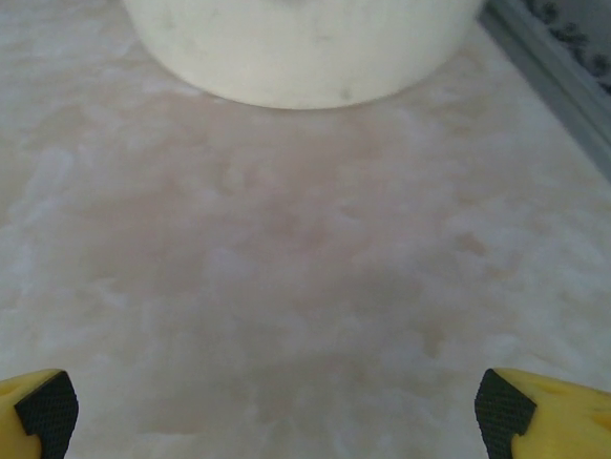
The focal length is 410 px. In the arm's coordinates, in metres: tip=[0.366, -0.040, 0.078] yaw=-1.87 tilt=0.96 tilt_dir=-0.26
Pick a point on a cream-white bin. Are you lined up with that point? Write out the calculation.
Cream-white bin: at (292, 43)
Going straight down, the gripper lands at: (284, 419)
Gap right in the image: about 0.007 m
Gap up in the image: about 0.138 m
Image right, in the arm's axes = (cos(yaw), sin(yaw)) = (cos(-1.87), sin(-1.87)) = (-0.295, -0.956)
Image up, in the arm's axes = (-sin(yaw), cos(yaw)) = (0.956, -0.295)
Move = gap right * image right + gap up * image up = 0.007 * (-0.295, -0.956) + 0.138 * (0.956, -0.295) = (0.130, -0.047) m
Target = tip + move = (0.366, -0.040) + (0.130, -0.047) = (0.496, -0.087) m
Distance to move = sqrt(0.130^2 + (-0.047)^2) = 0.138 m
Lined up (within 0.02 m)? 0.138 >= 0.02, so no
